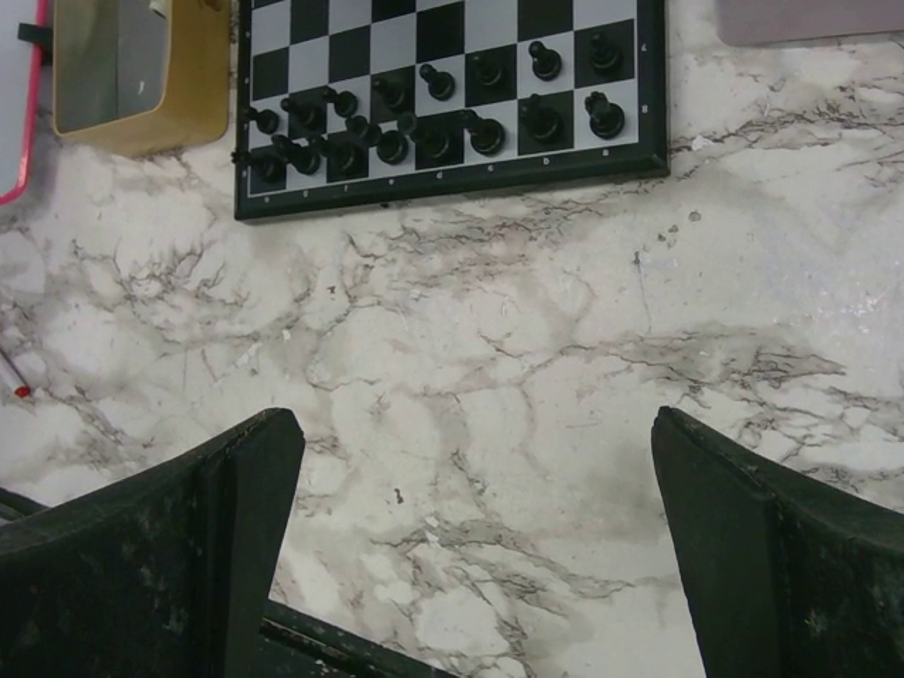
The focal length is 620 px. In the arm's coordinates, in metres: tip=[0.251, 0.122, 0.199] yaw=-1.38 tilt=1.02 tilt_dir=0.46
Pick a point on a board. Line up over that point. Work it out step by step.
Board: at (326, 50)
Going straight down, the gripper lands at: (628, 407)
Gap right in the image ≈ -0.177 m
Gap up in the image ≈ 0.224 m
Image right, in the arm's axes = (cos(yaw), sin(yaw)) = (cos(-1.38), sin(-1.38)) = (0.190, -0.982)
Image up, in the arm's axes = (-sin(yaw), cos(yaw)) = (0.982, 0.190)
Move = gap right × image right + gap up × image up = -0.177 × (0.190, -0.982) + 0.224 × (0.982, 0.190) = (0.186, 0.216) m
Goal = tip + move = (0.251, 0.122) + (0.186, 0.216) = (0.437, 0.338) m
Length of the move = √(0.186² + 0.216²) = 0.285 m
Lined up to begin with (within 0.02 m)? 0.285 ≥ 0.02, so no
